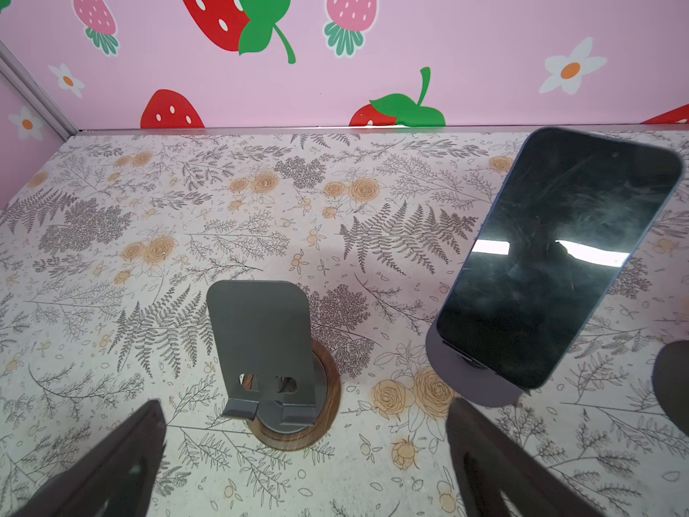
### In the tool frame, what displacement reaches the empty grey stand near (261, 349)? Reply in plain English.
Shift 2.8 cm left, 5.6 cm down and 8.6 cm forward.

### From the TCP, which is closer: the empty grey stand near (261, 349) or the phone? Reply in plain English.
Should be the empty grey stand.

